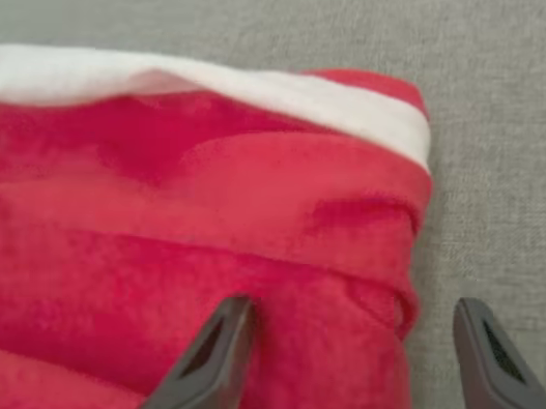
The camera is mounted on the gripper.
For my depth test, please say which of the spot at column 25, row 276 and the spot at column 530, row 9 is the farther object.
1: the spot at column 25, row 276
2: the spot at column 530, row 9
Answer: 2
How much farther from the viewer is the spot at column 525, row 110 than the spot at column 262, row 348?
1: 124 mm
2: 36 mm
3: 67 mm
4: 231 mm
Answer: 2
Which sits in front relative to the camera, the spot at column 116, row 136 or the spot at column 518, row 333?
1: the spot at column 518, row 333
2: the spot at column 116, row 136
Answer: 1
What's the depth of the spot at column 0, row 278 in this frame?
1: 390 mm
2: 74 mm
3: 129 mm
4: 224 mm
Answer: 3
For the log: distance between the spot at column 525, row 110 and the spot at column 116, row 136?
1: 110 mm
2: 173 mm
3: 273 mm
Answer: 1
